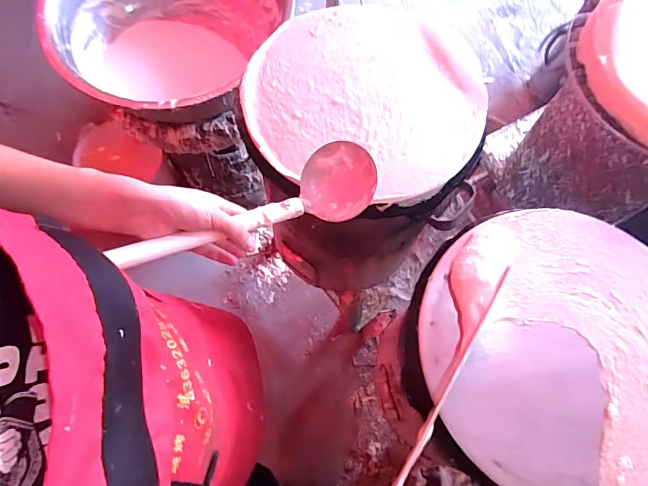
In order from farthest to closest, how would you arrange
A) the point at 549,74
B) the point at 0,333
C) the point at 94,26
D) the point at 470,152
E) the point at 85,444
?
the point at 549,74 > the point at 94,26 > the point at 470,152 > the point at 85,444 > the point at 0,333

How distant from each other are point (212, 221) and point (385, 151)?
0.32 meters

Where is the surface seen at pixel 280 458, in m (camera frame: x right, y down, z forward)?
(-0.134, 0.665, 1.314)

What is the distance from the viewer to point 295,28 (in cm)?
72.5

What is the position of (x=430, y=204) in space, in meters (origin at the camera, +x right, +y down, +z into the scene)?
(0.159, -0.057, 0.641)

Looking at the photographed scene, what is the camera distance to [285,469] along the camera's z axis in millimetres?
1290

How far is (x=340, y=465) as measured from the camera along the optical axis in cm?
126.5

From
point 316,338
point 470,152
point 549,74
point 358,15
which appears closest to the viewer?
point 470,152

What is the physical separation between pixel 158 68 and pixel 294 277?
74.8 cm

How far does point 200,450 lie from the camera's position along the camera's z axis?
462 mm

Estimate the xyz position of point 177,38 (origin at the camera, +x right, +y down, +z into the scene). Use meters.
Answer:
(-0.378, -0.527, 1.092)

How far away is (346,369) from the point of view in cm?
135.2

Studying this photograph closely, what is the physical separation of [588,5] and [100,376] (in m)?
0.93

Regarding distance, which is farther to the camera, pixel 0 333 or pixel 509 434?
pixel 509 434

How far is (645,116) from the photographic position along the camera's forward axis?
25.03 inches

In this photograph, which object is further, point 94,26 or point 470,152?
point 94,26

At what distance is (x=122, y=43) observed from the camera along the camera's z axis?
105.9 centimetres

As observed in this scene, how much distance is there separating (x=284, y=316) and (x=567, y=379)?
3.224ft

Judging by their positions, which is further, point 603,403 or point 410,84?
point 410,84

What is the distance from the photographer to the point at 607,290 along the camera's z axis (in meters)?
0.57

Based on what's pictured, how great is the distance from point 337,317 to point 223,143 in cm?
67.7

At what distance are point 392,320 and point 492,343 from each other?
51.1cm

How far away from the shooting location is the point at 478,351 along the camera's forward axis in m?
0.54
